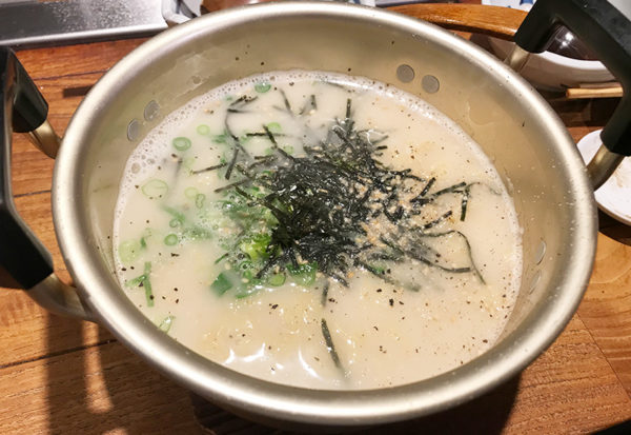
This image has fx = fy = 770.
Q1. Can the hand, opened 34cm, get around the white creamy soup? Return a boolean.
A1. True

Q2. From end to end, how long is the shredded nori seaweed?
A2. Roughly 15.1cm.

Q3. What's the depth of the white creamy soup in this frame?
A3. Roughly 37.0cm.

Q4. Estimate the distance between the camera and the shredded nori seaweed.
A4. Roughly 38.4cm.

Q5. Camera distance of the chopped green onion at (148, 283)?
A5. Roughly 35.7cm.

